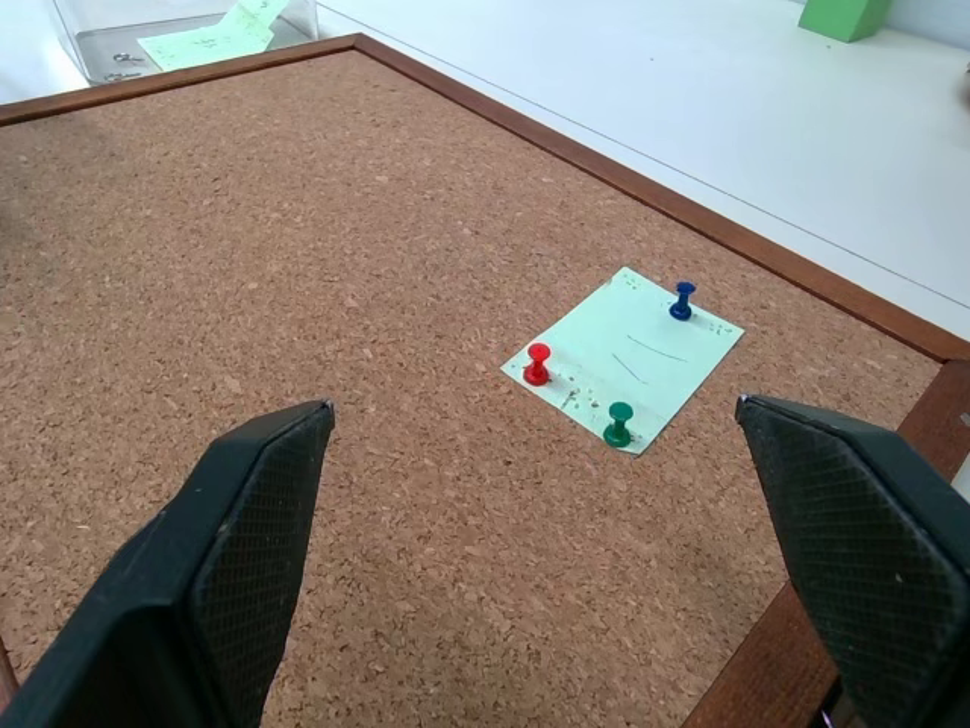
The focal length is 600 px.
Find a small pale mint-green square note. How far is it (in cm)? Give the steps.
Pixel: (622, 358)
Opposite edges: (573, 309), (685, 404)
Apparent size = √((685 - 573)² + (404 - 309)²) = 147 px
Physical size ≈ 5.1 cm
Depth = focal length · physical size / apparent size = 600 · 5.1 / 147 = 20.8 cm
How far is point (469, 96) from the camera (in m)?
0.329
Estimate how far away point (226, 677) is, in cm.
6.1
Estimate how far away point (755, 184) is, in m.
0.291
